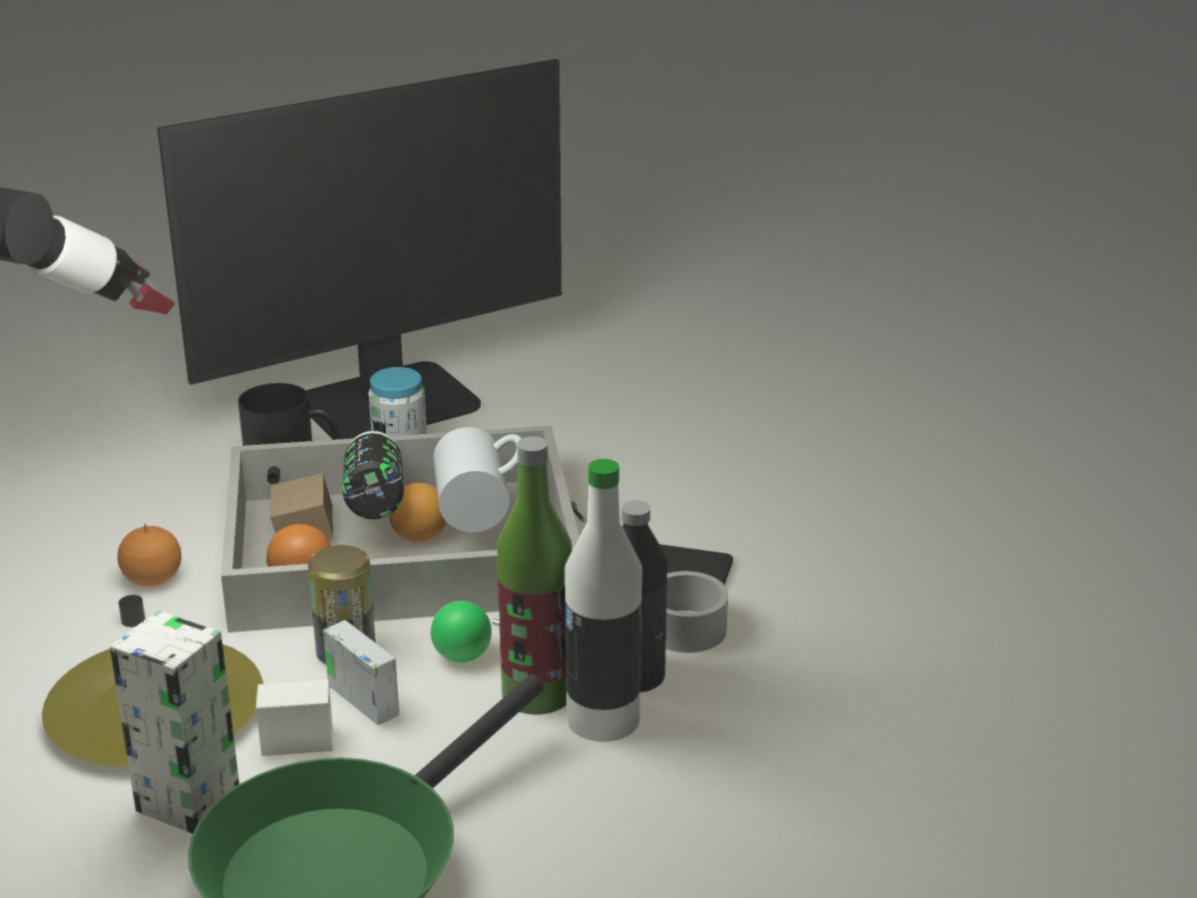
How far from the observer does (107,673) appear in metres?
1.919

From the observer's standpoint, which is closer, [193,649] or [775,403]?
[193,649]

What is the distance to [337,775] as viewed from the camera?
1734mm

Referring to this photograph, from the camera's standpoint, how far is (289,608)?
6.558 ft

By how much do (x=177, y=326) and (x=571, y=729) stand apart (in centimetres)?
116.4

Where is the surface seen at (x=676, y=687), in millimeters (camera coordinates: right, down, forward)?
(83, 255, 1912)

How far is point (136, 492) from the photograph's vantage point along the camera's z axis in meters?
2.278

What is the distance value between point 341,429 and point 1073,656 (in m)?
1.004

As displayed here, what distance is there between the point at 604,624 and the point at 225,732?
1.241 ft

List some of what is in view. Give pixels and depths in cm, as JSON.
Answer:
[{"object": "ball", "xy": [461, 632], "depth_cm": 191.2}]

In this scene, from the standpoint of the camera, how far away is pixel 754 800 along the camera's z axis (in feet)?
5.742

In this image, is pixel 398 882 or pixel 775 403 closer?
pixel 398 882

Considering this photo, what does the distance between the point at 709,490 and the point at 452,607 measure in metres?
0.477

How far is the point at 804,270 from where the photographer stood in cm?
290.9

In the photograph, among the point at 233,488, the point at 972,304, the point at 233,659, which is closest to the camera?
the point at 233,659

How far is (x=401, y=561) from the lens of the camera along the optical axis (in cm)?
199.4

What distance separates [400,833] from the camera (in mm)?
1702

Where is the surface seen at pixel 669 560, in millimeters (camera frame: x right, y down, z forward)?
(84, 132, 2121)
